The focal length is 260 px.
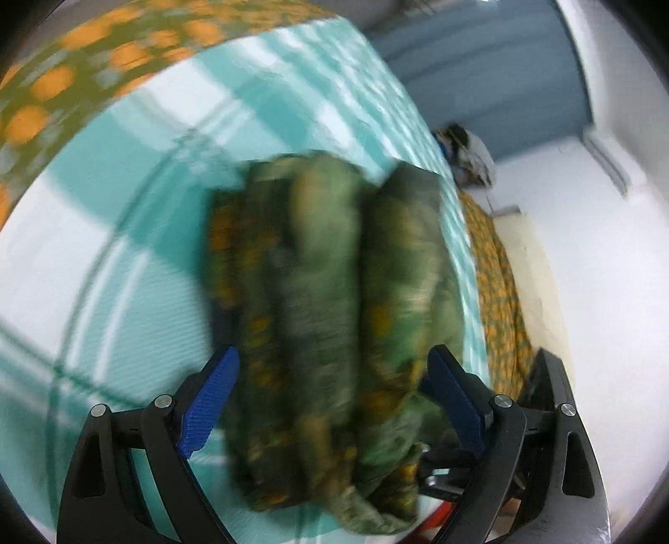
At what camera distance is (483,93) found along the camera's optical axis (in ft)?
5.255

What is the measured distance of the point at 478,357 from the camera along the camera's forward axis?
78.7 cm

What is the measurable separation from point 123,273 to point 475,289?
1.242 m

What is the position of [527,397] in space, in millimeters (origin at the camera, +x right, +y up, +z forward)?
(152, -95, 145)

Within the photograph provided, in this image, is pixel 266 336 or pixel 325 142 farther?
pixel 325 142

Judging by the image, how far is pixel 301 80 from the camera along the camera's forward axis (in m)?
0.284

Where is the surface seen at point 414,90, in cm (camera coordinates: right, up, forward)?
(72.2, 167.1, 178.8)

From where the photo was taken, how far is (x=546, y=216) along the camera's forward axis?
1.655 meters

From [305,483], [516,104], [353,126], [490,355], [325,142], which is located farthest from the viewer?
[516,104]

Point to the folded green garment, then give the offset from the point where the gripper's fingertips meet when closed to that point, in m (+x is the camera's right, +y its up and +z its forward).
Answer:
(330, 293), offset (-0.001, 0.028, -0.018)

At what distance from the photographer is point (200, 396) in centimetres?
7.2

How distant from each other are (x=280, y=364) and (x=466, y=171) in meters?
2.811

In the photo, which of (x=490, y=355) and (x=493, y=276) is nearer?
(x=490, y=355)

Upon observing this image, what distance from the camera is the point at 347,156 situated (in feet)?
1.059

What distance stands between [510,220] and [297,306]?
222.4cm

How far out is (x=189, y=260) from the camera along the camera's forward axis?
130mm

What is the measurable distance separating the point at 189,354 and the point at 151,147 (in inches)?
5.02

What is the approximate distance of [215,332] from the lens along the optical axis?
0.131 metres
